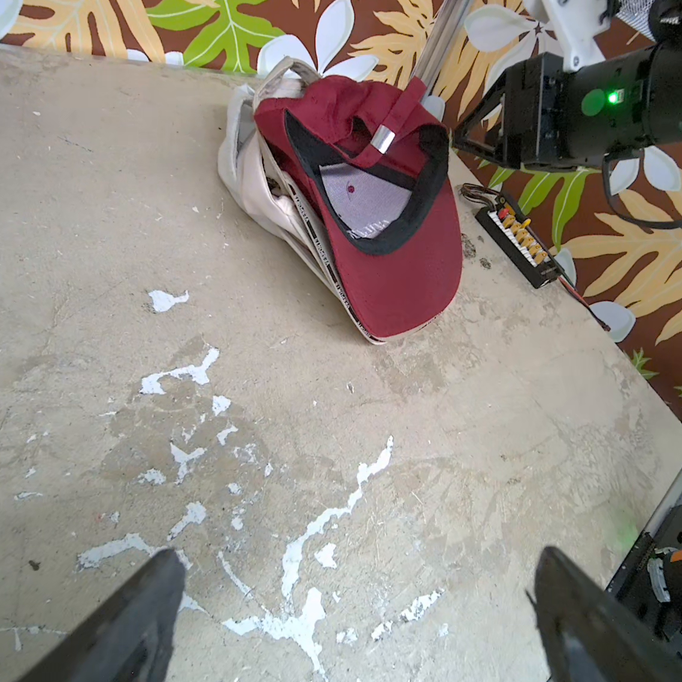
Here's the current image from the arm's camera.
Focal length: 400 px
> Break down the path from the hand to the red cap seen at (357, 141) into its three gripper-frame parts.
[a] left by 0.2 inches; down by 3.0 inches; forward by 16.0 inches [b] left by 0.2 inches; up by 3.0 inches; forward by 16.0 inches
b
